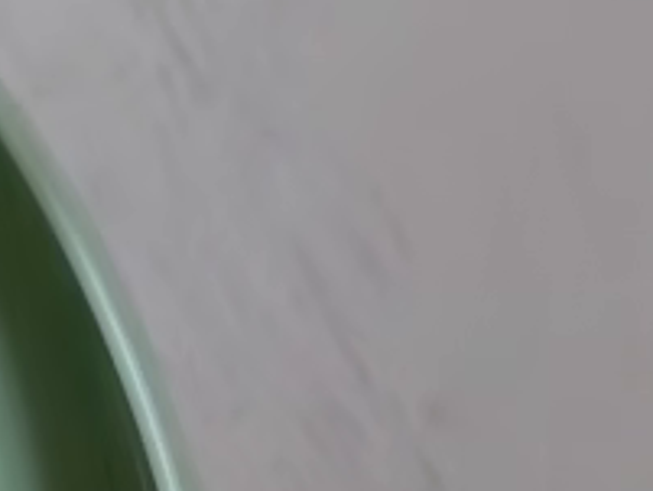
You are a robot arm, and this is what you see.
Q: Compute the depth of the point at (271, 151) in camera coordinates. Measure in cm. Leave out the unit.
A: 40.0
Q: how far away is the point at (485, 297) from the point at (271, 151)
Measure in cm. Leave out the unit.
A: 9.8
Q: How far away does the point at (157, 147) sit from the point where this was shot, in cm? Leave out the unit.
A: 40.6
